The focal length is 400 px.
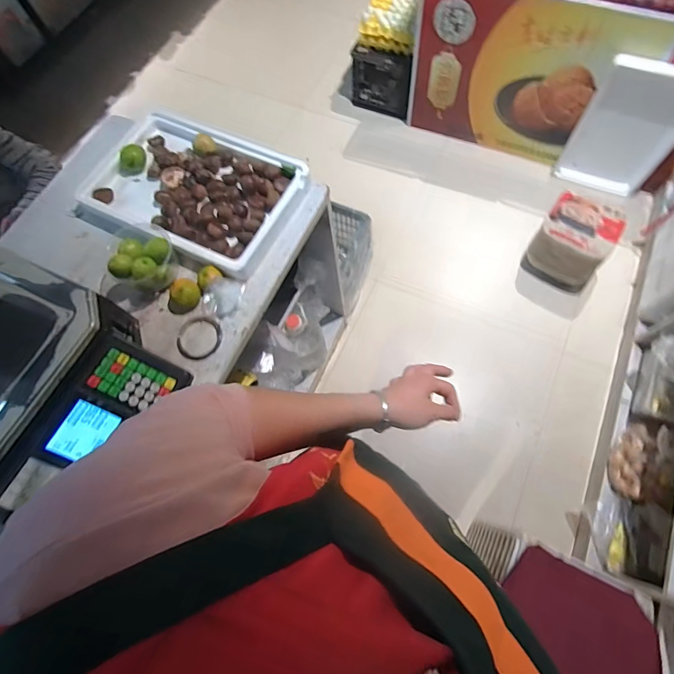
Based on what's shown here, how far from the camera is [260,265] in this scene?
83.7cm

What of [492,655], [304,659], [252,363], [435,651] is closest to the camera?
[304,659]

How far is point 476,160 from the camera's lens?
1.878 metres

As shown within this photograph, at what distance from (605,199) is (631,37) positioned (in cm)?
66.9

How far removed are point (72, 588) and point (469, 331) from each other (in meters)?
1.584

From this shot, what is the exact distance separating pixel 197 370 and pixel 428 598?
61.1 cm

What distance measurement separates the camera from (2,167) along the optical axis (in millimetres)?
1476

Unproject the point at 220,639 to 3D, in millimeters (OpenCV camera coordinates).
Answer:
(-50, 131, 181)

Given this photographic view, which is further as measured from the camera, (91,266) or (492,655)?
(91,266)

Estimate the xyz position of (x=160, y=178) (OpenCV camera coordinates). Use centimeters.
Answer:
(-39.2, -35.6, 90.9)

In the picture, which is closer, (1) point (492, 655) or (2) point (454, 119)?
(1) point (492, 655)

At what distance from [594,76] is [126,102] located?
7.119 feet

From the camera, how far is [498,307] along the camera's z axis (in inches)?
64.38

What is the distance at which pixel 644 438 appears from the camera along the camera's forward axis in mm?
1234

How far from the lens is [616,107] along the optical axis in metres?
1.582

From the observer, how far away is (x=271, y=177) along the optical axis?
2.908ft

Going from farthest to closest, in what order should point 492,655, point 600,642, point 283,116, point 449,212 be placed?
1. point 283,116
2. point 449,212
3. point 600,642
4. point 492,655

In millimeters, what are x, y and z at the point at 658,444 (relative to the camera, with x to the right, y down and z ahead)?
(954, 318, 1158)

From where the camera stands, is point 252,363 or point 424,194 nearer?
point 252,363

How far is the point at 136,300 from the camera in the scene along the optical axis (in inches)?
33.74

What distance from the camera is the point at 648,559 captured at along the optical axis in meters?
1.094

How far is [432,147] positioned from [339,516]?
1.960 metres

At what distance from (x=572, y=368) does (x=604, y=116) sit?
3.596 feet
